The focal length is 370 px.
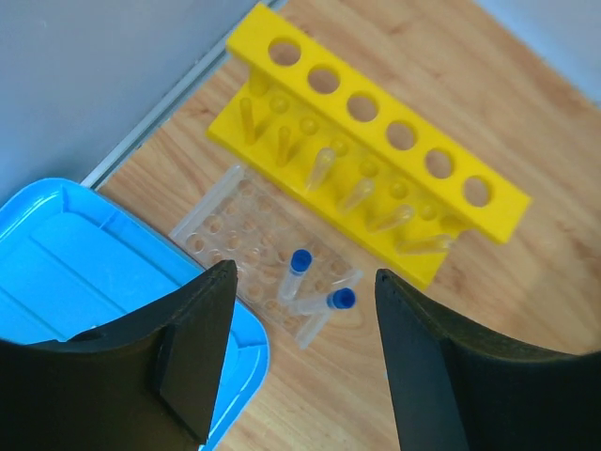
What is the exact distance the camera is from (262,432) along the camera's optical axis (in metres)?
0.292

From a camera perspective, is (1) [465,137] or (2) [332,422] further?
(1) [465,137]

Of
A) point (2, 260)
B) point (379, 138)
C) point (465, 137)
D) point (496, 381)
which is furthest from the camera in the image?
point (465, 137)

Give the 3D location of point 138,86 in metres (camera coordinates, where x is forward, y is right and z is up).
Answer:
(0.321, -0.148, 0.125)

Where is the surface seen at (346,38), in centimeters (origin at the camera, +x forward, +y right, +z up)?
(35.1, 3.8, 18.3)

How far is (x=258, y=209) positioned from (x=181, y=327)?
0.232m

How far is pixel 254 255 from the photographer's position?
0.310 metres

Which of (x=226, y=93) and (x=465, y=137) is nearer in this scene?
(x=226, y=93)

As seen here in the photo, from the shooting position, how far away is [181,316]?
0.091m

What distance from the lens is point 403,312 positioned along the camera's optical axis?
0.352ft

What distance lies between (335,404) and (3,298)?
273 mm

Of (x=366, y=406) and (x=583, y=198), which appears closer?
(x=366, y=406)

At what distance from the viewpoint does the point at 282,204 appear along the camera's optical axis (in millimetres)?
320

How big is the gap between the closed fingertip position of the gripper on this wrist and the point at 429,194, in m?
0.134

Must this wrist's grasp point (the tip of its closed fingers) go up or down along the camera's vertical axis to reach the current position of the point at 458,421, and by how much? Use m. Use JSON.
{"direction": "down", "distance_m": 0.017}

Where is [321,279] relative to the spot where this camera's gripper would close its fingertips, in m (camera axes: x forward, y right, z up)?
(0.165, 0.014, -0.025)

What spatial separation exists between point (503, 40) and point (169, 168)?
35.6 centimetres

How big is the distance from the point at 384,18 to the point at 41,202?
351mm

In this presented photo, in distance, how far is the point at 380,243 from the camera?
31.2cm

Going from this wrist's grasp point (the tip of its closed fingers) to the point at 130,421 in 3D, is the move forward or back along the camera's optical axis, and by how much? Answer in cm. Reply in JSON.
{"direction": "back", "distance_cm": 8.3}

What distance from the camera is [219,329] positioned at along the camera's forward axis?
126 millimetres

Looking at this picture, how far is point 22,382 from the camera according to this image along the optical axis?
44mm

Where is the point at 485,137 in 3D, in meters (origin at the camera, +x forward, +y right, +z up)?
(0.354, 0.174, 0.089)

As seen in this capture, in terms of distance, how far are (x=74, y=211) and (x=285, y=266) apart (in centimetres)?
17.7

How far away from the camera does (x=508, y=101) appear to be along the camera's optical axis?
36.3 centimetres

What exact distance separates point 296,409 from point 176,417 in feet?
0.776

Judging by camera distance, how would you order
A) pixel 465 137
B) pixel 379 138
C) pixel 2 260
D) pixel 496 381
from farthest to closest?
pixel 465 137, pixel 2 260, pixel 379 138, pixel 496 381
